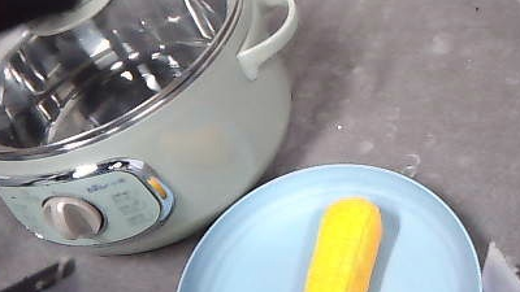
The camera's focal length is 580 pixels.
To widen the gap between the corn and the lid, which way in the picture should the corn be slid, right or left?
right
To switch this shot from landscape to portrait, suppose you rotate it a quarter turn to the right, clockwise. Would the lid then sit below or above the corn?
above
Scrolling through this picture from its upper end, which of the corn or the lid do you come across first?
the lid
